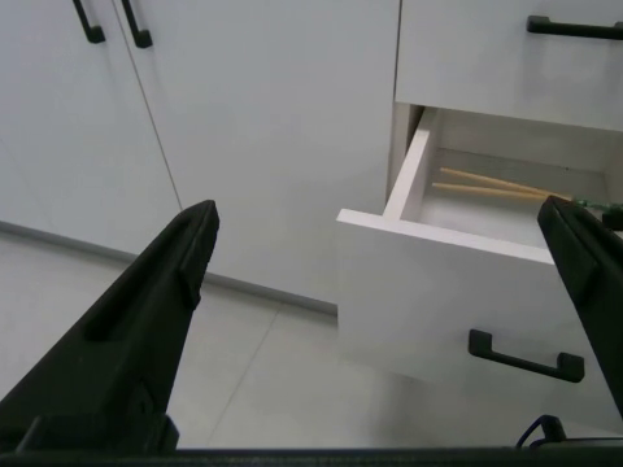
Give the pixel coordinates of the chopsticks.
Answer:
(514, 195)

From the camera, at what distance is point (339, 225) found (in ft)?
1.183

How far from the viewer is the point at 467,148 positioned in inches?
28.41

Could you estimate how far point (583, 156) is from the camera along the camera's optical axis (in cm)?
65.7

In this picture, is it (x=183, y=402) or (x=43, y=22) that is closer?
(x=43, y=22)

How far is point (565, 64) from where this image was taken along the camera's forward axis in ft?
1.408

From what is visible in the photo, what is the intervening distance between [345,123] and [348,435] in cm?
53.3

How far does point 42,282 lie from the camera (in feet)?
3.460

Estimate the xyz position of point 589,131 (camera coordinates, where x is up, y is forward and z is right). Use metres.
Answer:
(0.162, 0.629, 0.442)

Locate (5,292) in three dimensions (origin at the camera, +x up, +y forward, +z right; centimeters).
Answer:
(-13.7, 104.4, -70.1)

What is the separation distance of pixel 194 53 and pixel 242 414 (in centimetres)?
60.6

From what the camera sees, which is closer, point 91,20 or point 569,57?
point 569,57

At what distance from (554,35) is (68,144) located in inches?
31.12

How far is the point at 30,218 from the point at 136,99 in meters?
0.520

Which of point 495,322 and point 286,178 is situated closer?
point 495,322

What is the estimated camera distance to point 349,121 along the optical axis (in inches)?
22.22

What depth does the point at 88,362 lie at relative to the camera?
78mm

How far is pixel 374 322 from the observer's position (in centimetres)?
42.1
